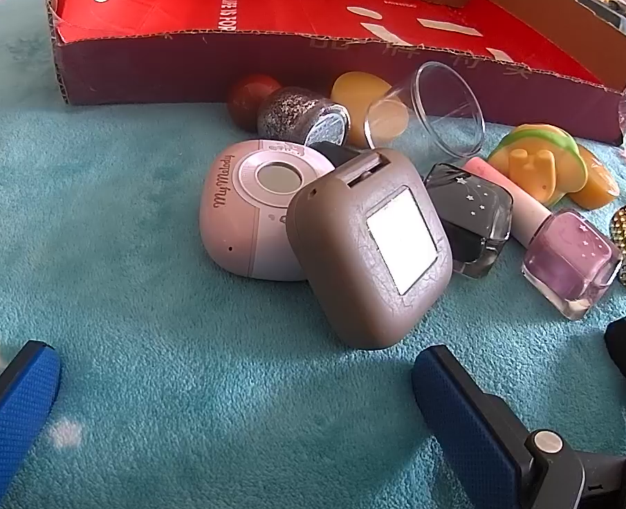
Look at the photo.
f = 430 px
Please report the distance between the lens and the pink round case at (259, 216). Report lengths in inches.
Roughly 4.6 inches from the viewpoint.
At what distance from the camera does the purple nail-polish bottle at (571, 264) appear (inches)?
About 5.1 inches.
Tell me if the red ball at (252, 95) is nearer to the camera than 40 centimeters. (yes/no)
Yes
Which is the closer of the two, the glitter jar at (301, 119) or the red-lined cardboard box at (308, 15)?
It's the glitter jar.
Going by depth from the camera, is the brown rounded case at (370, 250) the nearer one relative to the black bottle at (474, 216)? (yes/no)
Yes
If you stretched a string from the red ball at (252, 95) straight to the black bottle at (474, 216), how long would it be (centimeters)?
Close to 10.1 centimeters.
